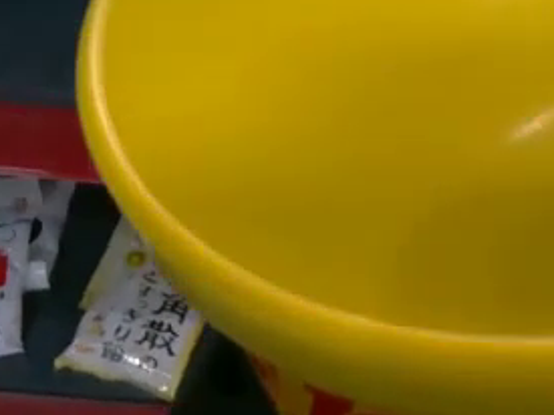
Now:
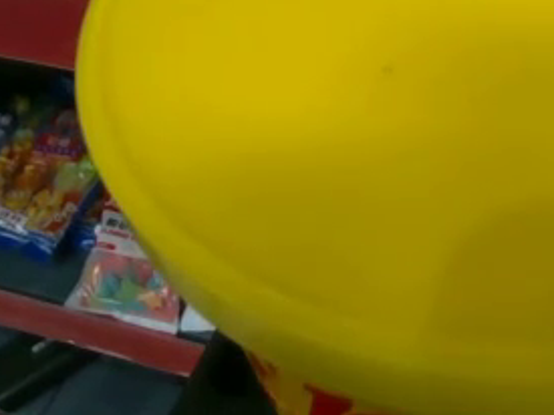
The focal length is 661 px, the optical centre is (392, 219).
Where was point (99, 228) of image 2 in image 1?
out of view
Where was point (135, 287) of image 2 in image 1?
out of view
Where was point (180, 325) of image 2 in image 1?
out of view
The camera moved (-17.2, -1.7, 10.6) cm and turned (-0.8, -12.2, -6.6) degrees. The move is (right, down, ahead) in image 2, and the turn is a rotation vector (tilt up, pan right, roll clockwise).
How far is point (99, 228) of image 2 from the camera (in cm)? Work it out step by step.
Same point in image 1: out of view, so can't triangulate
Depth by eye ~ 71.1 cm
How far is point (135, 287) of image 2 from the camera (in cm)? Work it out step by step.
Same point in image 1: out of view, so can't triangulate
Depth by eye ~ 68.3 cm
